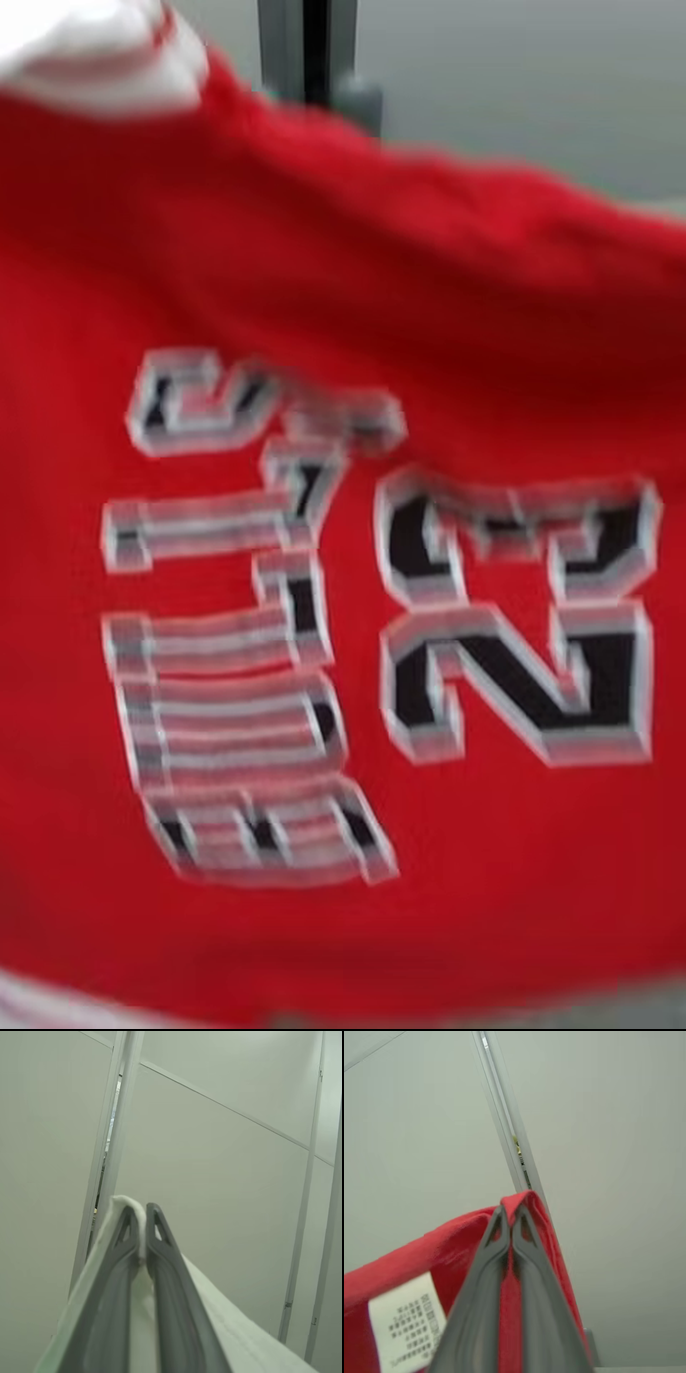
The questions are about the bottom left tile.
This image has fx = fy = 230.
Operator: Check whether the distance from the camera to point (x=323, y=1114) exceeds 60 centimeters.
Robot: yes
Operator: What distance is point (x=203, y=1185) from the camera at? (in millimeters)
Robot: about 841 millimeters
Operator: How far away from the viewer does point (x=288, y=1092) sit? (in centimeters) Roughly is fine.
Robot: about 112 centimeters
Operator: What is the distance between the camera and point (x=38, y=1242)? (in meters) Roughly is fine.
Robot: about 0.54 meters
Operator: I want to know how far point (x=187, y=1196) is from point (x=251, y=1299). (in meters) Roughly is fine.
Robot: about 0.55 meters
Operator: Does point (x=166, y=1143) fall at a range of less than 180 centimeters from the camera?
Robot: yes
